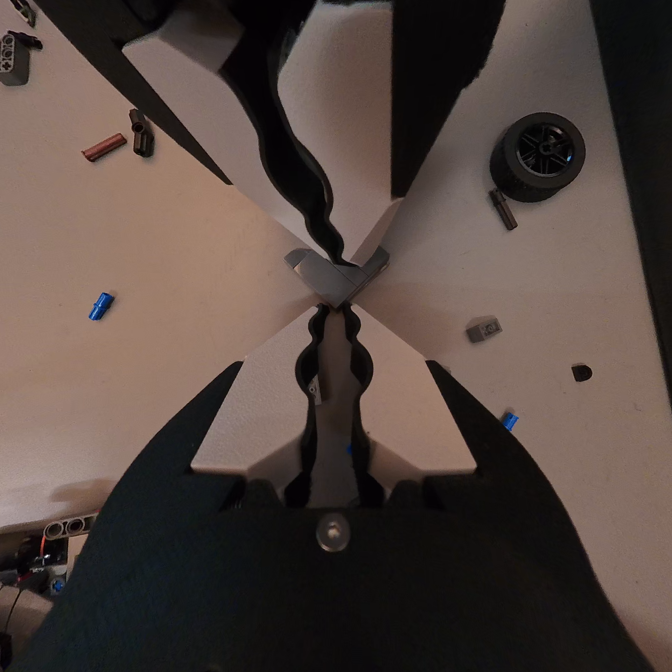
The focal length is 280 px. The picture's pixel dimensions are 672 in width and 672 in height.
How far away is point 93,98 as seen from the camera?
165 millimetres

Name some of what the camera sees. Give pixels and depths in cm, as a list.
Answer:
- pale table (182, 225): 15.9 cm

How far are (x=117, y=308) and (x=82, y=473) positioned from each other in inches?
3.49

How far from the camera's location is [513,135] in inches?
5.77

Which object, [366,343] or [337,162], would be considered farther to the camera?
[366,343]

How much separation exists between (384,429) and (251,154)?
0.276ft

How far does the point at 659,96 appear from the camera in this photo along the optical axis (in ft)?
0.479

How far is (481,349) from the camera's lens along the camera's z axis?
0.500 feet

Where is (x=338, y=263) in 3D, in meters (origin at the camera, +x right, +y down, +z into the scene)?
(0.001, -0.034, 0.130)

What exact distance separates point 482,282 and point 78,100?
256 mm

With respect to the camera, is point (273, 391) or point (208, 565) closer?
point (208, 565)

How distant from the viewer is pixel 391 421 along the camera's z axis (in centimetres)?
7.4

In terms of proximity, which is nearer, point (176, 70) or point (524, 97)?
point (176, 70)

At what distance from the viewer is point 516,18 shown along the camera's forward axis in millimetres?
168

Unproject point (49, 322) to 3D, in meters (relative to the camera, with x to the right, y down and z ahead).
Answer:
(-0.157, -0.008, 0.155)

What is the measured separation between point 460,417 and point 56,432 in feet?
0.652

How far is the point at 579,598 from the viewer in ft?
0.147

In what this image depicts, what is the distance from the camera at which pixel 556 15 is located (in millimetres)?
167
